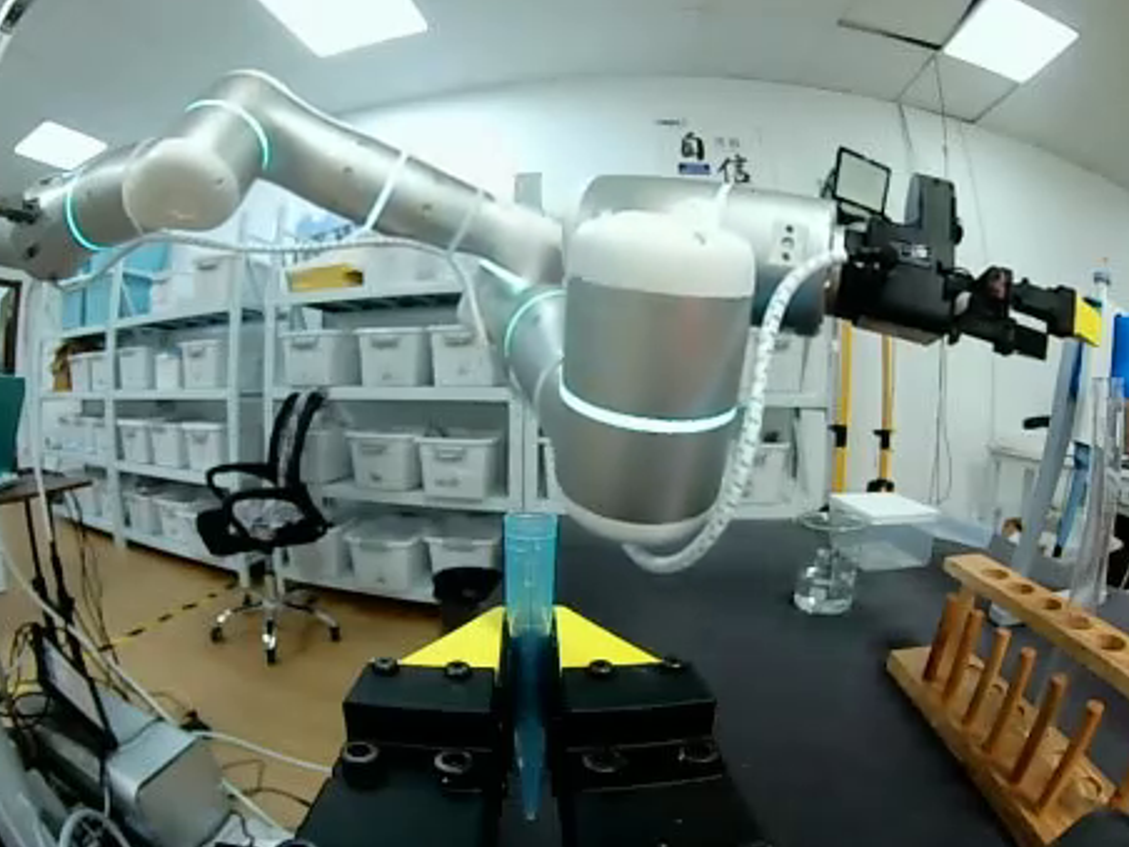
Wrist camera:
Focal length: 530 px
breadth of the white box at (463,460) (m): 0.3
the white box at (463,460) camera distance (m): 1.9
